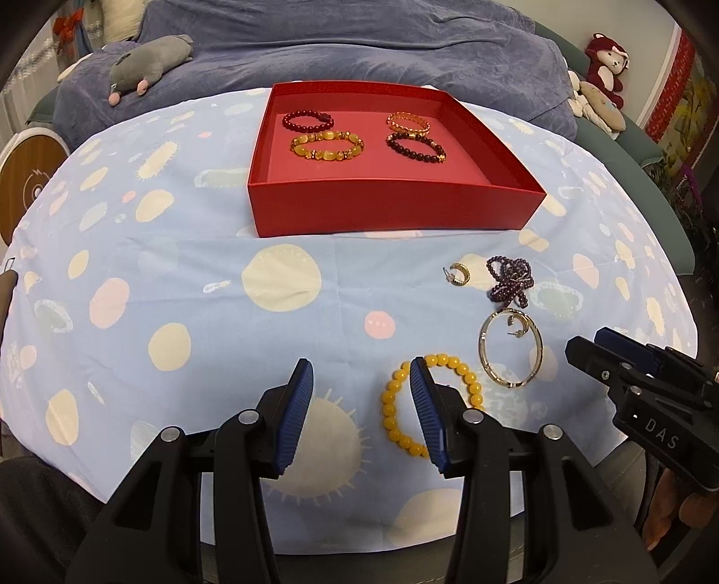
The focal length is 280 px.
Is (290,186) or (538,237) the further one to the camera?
(538,237)

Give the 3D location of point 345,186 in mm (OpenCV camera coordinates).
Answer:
(-9, -66, 164)

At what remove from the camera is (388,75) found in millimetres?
688

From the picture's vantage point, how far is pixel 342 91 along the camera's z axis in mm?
296

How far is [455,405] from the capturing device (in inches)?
3.31

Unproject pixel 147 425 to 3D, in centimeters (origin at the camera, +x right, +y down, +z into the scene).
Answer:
(-12.9, 8.1, 11.6)

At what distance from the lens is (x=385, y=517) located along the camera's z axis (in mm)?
110

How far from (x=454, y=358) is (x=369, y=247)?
0.316 ft

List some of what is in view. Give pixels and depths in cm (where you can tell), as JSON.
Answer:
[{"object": "round wooden disc", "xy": [27, 189]}, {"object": "dark red bracelet", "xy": [308, 120]}, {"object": "pale blue spotted cloth", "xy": [180, 270], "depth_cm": 17.2}, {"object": "red box", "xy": [391, 207], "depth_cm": 18.7}, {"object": "yellow bracelet", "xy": [387, 404]}, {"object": "grey plush", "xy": [148, 63]}]

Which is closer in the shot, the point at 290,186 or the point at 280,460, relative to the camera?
the point at 280,460

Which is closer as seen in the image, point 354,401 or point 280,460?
point 280,460

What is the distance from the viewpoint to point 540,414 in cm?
14.6

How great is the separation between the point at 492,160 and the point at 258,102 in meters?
0.346

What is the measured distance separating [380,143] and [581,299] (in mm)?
271

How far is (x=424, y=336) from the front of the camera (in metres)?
0.169

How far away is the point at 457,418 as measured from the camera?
0.255 ft

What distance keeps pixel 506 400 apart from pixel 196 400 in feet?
0.625

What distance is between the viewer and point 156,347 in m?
0.142
